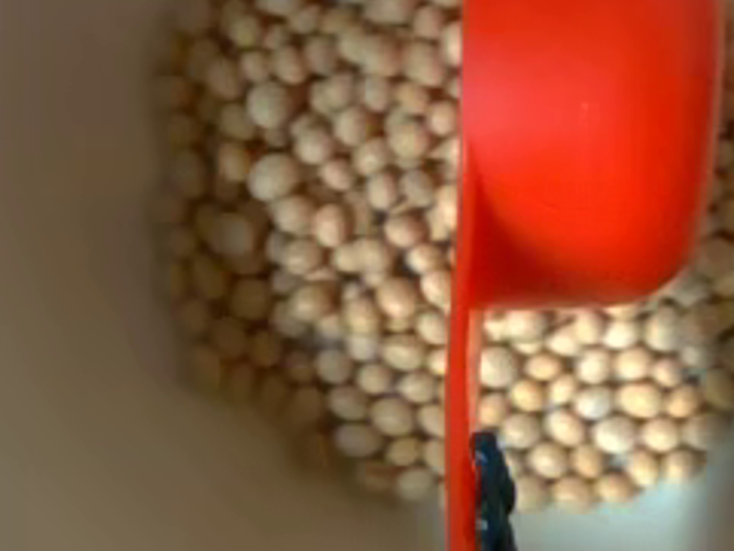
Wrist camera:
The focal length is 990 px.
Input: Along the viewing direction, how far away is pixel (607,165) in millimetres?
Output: 111 mm
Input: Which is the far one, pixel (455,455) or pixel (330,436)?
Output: pixel (330,436)
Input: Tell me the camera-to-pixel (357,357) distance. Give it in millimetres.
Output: 167 mm
